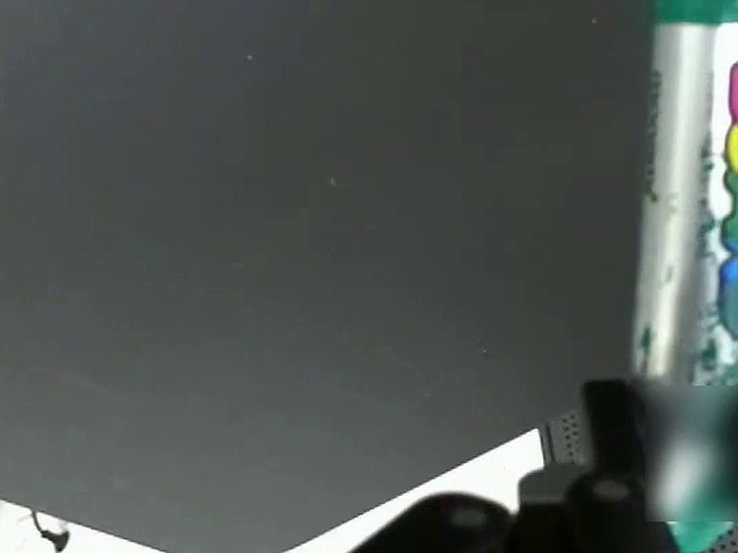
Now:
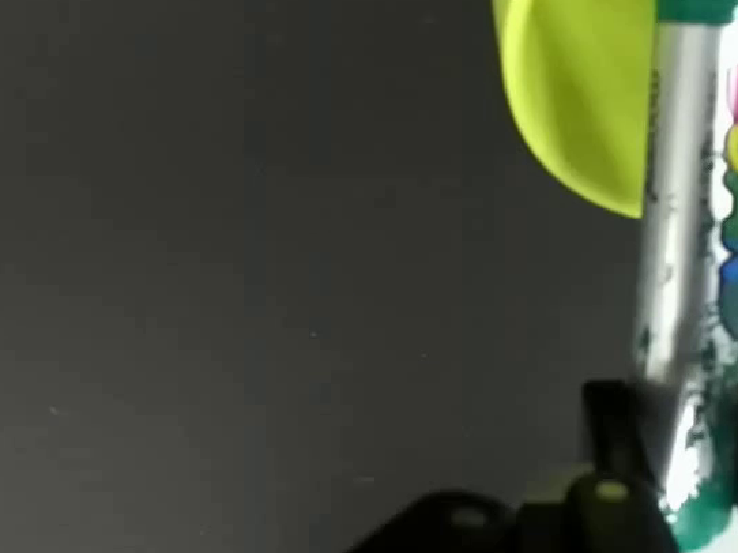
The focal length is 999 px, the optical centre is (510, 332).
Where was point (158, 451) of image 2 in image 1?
[437, 230]
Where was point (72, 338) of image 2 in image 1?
[346, 68]
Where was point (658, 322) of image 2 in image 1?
moved
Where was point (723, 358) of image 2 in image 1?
moved
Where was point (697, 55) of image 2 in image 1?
moved
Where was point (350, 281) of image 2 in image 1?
out of view
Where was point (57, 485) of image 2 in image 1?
[341, 293]
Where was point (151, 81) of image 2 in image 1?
out of view
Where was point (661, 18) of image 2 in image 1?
moved
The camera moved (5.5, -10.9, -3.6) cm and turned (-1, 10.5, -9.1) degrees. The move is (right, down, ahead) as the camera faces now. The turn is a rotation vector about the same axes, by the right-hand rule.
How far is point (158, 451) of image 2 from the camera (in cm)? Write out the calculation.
Same point in image 1: (437, 230)
Lens distortion: small
Without the rotation = (437, 230) rotated by (1, -10.5, 9.1) degrees = (268, 184)
Disparity in y = 184 - 451 = -267 px
Pixels from centre = 184 - 332 = -148 px
Depth = (focal length × move down - pixels from centre × move ahead) / disparity = (999 × (-10.9) - (-148) × (-3.6)) / (-267) = (-10889.1 - 532.8) / (-267) = -11421.9 / (-267) = 42.8 cm
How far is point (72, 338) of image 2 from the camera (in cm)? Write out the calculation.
Same point in image 1: (346, 68)
Lens distortion: small
Without the rotation = (346, 68) rotated by (1, -10.5, 9.1) degrees = (198, -2)
Disparity in y = -2 - 338 = -340 px
Pixels from centre = -2 - 332 = -334 px
Depth = (focal length × move down - pixels from centre × move ahead) / disparity = (999 × (-10.9) - (-334) × (-3.6)) / (-340) = (-10889.1 - 1202.4) / (-340) = -12091.5 / (-340) = 35.6 cm
